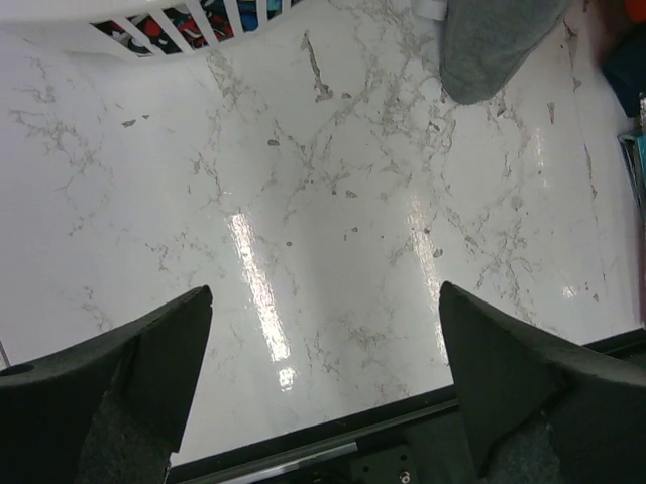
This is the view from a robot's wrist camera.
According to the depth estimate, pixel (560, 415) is 7.1 cm from the camera.
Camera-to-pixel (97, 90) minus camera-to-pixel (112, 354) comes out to 25.8 cm.
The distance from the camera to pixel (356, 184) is 37.3 cm.
